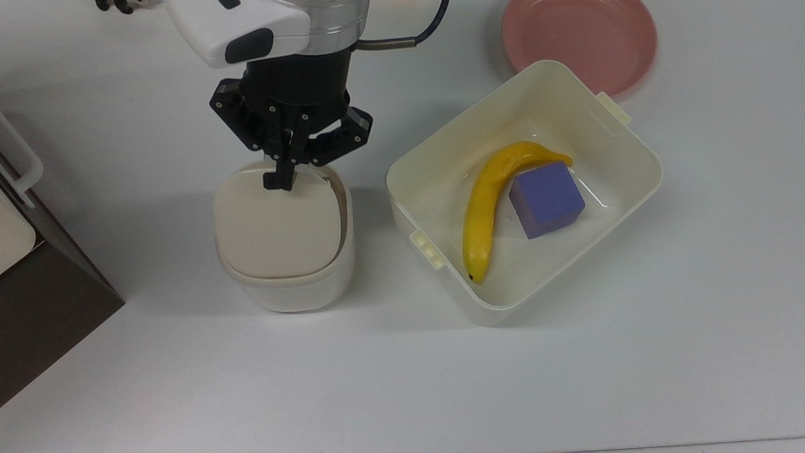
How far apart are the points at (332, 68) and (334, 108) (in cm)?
5.1
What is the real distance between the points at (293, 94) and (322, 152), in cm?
8.6
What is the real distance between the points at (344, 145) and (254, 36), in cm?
15.3
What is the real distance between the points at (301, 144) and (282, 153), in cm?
3.6
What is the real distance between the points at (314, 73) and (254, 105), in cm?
8.3
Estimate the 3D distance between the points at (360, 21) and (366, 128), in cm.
11.5
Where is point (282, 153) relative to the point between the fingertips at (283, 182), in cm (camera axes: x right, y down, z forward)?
0.6, -2.5, -3.5
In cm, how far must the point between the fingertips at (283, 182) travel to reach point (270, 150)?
5.3
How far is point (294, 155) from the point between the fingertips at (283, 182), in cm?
5.4
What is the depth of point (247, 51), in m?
0.468
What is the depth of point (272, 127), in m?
0.584
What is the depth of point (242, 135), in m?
0.602
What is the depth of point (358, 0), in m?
0.481
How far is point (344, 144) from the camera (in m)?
0.594
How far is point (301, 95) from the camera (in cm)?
52.9
